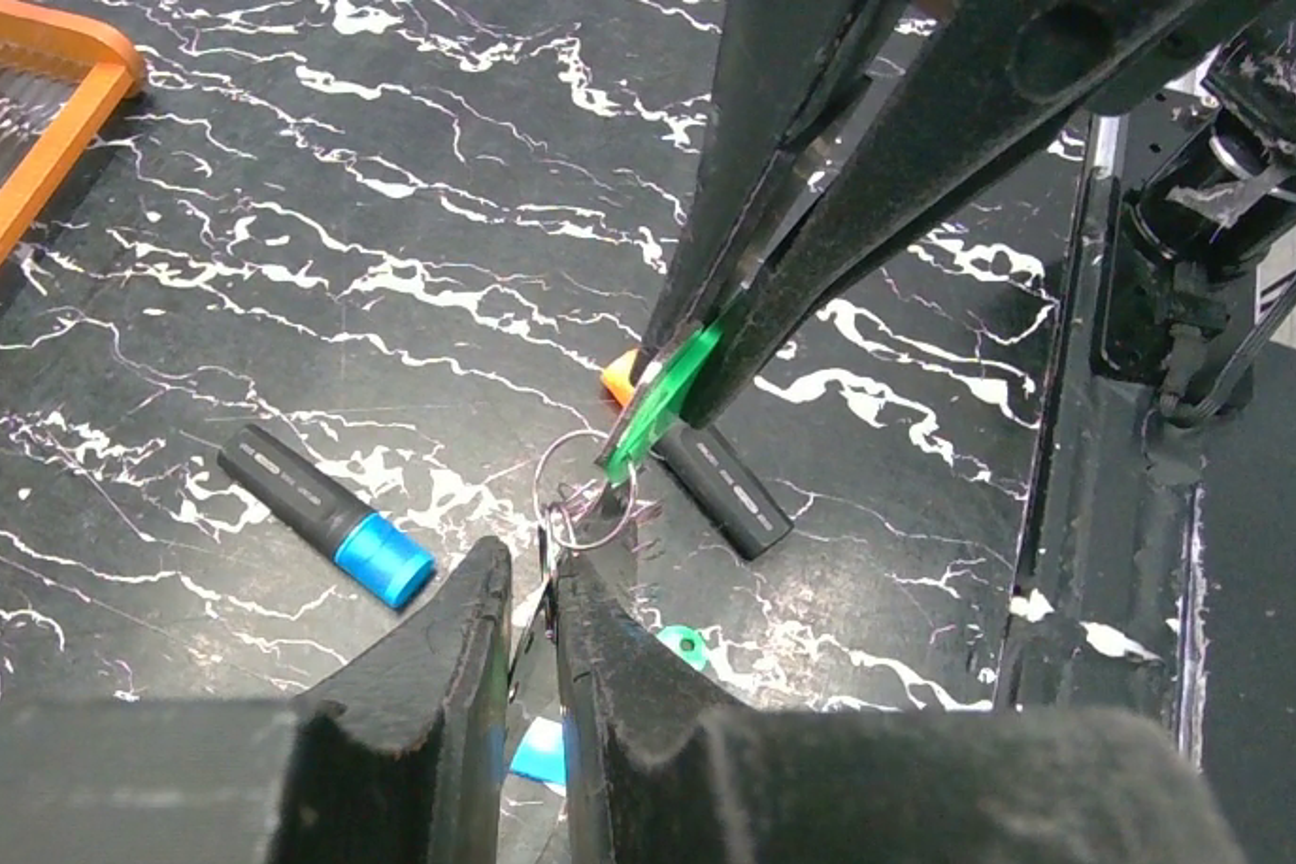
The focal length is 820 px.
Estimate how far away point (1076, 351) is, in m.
0.39
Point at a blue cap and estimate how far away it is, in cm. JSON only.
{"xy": [378, 557], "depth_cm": 32.8}
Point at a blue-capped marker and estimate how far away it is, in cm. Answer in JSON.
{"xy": [332, 519], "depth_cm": 33.4}
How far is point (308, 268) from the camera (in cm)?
40.2
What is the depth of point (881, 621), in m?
0.34
